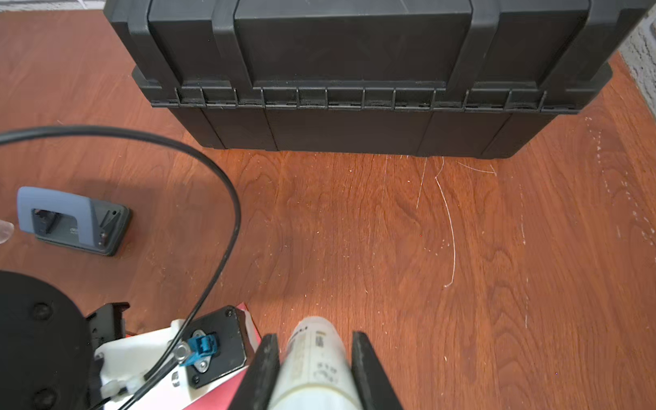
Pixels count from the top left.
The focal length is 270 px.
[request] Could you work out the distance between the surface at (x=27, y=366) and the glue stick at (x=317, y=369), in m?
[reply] 0.110
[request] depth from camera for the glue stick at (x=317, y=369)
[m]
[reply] 0.066
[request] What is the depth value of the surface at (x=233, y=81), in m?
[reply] 0.232
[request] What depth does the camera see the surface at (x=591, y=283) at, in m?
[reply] 0.266
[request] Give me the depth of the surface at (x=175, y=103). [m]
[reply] 0.252
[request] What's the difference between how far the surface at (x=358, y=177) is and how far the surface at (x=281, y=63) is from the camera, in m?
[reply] 0.102
